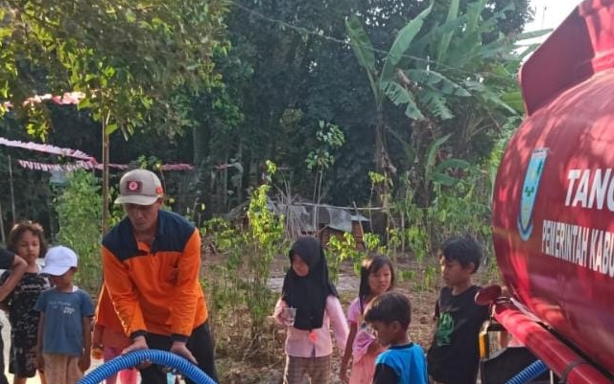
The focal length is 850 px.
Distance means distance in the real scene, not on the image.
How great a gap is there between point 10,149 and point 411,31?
970cm

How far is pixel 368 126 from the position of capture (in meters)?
19.9

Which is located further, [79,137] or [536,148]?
[79,137]

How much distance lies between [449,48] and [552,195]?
1479cm

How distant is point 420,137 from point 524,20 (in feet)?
20.1

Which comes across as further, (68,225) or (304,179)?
(304,179)

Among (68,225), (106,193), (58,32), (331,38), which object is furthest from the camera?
(331,38)

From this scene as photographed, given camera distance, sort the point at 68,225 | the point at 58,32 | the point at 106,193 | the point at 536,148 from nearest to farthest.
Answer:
the point at 536,148 → the point at 58,32 → the point at 106,193 → the point at 68,225

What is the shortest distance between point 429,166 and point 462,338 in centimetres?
1226

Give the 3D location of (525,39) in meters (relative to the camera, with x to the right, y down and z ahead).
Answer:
(4.53, -3.16, 17.62)

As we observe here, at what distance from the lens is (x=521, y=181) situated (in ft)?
11.5

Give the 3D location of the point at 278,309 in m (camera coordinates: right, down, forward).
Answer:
(-0.20, 0.84, 6.07)

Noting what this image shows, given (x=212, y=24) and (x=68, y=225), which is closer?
(x=212, y=24)

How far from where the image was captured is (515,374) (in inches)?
158

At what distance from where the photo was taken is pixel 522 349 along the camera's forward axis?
13.5 feet

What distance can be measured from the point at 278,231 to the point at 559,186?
19.9 feet

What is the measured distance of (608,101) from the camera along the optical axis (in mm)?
2663

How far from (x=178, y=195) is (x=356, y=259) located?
10590 millimetres

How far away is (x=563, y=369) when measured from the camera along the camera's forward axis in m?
2.78

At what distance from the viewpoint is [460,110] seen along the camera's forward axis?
18.8m

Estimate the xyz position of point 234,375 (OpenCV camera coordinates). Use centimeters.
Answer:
(-69, 176, 817)

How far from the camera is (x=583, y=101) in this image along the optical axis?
3030mm

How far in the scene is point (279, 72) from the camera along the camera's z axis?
797 inches
